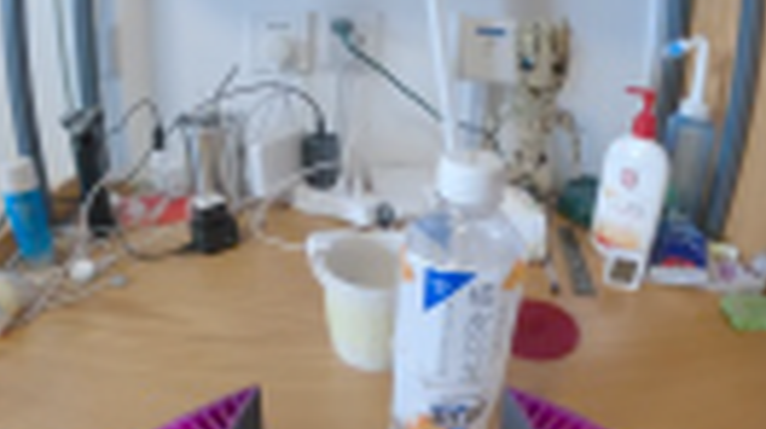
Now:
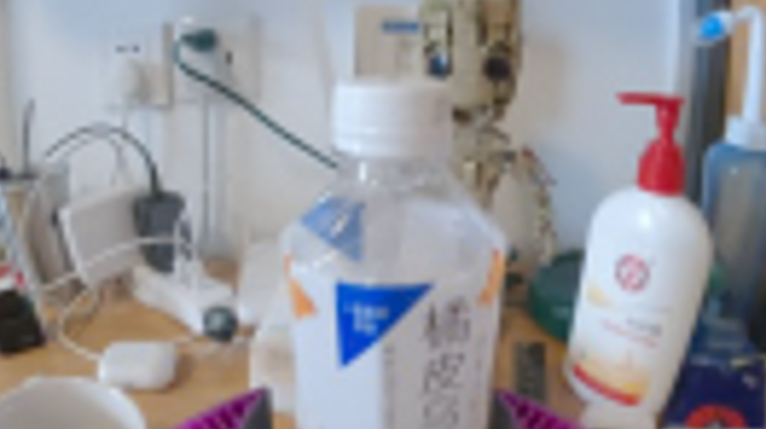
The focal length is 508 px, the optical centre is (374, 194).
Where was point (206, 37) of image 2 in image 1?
[345, 25]
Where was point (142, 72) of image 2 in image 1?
[292, 45]
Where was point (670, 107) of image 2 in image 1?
[650, 96]
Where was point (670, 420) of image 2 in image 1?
[653, 262]
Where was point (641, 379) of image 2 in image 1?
[635, 237]
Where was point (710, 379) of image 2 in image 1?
[674, 246]
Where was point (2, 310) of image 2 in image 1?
[213, 219]
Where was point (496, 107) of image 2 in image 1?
[556, 89]
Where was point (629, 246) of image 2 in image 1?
[627, 164]
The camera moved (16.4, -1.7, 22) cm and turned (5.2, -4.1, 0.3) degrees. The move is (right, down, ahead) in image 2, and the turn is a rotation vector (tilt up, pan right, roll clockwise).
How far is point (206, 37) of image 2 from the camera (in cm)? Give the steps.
Match in image 1: (345, 25)
Lens distortion: too large to triangulate
Depth: about 43.6 cm
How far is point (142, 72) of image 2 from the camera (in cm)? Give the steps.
Match in image 1: (292, 45)
Lens distortion: too large to triangulate
Depth: about 45.5 cm
